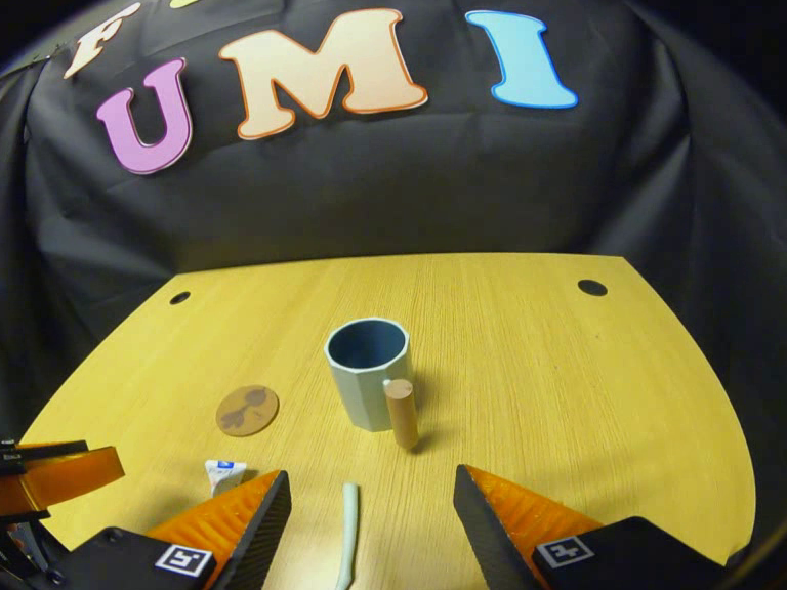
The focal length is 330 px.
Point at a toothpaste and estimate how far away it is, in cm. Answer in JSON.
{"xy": [220, 470], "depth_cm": 27.3}
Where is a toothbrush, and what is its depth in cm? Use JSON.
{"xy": [353, 493], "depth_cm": 26.6}
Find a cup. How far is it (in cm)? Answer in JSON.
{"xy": [366, 347], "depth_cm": 34.4}
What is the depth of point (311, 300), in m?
0.559
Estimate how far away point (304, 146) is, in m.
0.537
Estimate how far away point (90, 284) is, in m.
0.683
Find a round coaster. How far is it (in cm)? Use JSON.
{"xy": [248, 409], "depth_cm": 37.2}
